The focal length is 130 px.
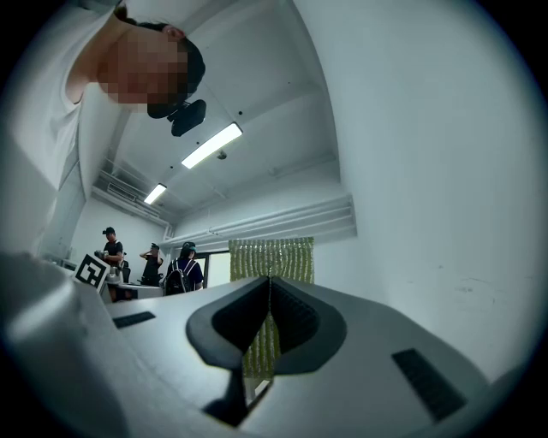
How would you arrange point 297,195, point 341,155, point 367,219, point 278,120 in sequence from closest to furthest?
1. point 367,219
2. point 341,155
3. point 278,120
4. point 297,195

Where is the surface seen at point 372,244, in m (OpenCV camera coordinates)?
(0.952, 0.278, 1.053)

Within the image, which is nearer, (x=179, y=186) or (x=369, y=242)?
(x=369, y=242)

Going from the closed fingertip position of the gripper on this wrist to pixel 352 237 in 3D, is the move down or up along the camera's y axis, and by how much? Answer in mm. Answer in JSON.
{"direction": "down", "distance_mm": 271}

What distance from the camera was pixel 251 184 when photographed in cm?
292.2

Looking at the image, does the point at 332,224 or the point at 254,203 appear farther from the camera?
the point at 254,203

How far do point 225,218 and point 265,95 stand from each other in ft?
8.19

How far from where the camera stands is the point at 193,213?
12.106 ft

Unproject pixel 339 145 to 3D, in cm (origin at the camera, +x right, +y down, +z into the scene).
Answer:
(78.3, -82.6, 132.3)

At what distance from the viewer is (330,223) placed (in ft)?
6.40

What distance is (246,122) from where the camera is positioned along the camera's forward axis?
1761mm

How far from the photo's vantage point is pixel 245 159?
7.962 feet

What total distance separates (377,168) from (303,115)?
1.66m

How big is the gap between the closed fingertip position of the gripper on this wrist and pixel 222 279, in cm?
334.5

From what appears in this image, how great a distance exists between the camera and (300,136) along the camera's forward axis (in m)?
2.01

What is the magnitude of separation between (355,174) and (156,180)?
4.27 meters

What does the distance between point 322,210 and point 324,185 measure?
56.7 centimetres

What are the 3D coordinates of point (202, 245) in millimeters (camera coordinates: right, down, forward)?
(-1883, 812, 3139)

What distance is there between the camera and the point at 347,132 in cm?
90.7

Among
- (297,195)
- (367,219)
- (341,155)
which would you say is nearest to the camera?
(367,219)

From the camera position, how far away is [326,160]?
224.7cm

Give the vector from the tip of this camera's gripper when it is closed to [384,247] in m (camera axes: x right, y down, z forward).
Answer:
(0.824, 0.185, 0.661)

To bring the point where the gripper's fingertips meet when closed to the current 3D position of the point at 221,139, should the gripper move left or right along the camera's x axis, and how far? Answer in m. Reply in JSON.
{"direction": "left", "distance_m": 0.677}

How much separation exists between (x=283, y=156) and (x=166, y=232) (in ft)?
13.92

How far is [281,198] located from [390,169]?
1969 mm

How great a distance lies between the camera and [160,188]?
2222 millimetres

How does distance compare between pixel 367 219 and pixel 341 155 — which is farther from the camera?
pixel 341 155
